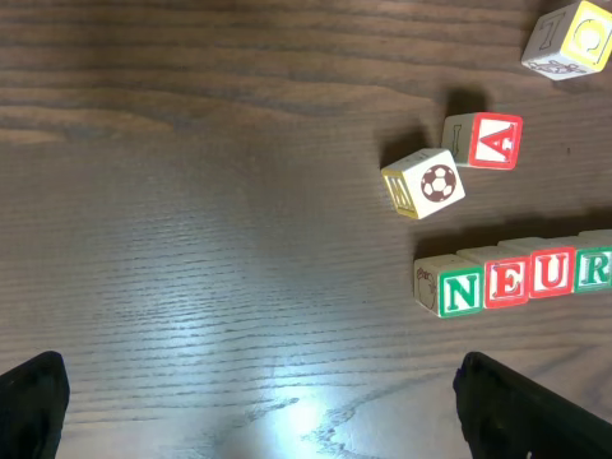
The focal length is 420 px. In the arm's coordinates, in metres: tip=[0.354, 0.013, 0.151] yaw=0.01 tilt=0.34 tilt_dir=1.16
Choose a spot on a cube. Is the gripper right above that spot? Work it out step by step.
Cube: pixel (574, 37)
Where the gripper would land: (218, 247)
Error right in the image: about 0.195 m
Error up in the image: about 0.122 m
Image right, in the arm's axes = (cos(yaw), sin(yaw)) = (cos(0.01), sin(0.01)) = (1.000, 0.010)
Image up, in the arm's axes = (-sin(yaw), cos(yaw)) = (-0.010, 1.000)
Move = error right * image right + error up * image up = 0.195 * (1.000, 0.010) + 0.122 * (-0.010, 1.000) = (0.194, 0.124) m
Target = tip + move = (0.354, 0.013) + (0.194, 0.124) = (0.548, 0.137) m
Distance to move = sqrt(0.194^2 + 0.124^2) = 0.230 m
Lined up (within 0.02 m)? 0.230 >= 0.02, so no
